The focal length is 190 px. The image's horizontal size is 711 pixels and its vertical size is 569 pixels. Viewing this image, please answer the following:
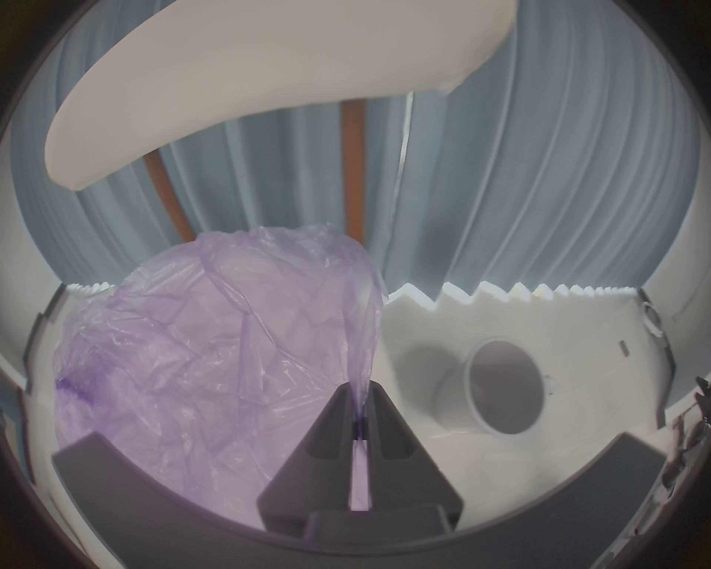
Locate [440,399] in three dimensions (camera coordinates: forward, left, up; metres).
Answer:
(0.451, -0.232, -0.315)

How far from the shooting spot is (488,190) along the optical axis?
46.8 cm

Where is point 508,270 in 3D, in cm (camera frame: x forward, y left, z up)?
(66.3, -63.1, 6.0)

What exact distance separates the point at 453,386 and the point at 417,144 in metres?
0.537

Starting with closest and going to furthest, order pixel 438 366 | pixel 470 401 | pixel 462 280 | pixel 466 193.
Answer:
pixel 470 401
pixel 466 193
pixel 438 366
pixel 462 280

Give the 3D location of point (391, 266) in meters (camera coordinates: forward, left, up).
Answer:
(0.593, -0.110, 0.058)

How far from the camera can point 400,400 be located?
505 mm

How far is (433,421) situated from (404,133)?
720 millimetres

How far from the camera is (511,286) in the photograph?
0.693m

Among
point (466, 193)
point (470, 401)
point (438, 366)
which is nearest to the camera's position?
point (470, 401)

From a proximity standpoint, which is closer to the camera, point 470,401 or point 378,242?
point 470,401

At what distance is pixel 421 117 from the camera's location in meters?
0.288

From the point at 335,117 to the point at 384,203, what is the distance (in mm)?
216

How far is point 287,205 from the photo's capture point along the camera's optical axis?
45.3 centimetres

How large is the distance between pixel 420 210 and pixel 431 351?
1.493 feet

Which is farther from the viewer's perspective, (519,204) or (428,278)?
(428,278)

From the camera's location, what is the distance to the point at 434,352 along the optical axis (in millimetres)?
605

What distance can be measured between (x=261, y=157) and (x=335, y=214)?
0.228 m

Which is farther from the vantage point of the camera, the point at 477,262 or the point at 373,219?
the point at 477,262

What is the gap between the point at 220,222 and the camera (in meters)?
0.473

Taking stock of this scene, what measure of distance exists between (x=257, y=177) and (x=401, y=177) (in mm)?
331

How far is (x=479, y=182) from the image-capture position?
37.6 cm

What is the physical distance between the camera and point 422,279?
694 millimetres
